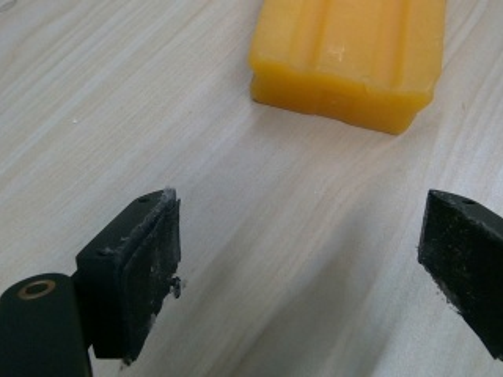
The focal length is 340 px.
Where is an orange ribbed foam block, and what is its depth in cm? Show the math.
Position in the image: (349, 60)
Endpoints: (250, 67), (442, 67)
Size in pixels = 442 − 250 = 192 px
Actual size ≈ 7.1 cm
Depth = focal length × actual size ÷ size in pixels = 340 × 7.1 ÷ 192 = 12.6 cm
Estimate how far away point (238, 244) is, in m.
0.133
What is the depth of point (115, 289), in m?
0.065
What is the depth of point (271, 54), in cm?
12.5
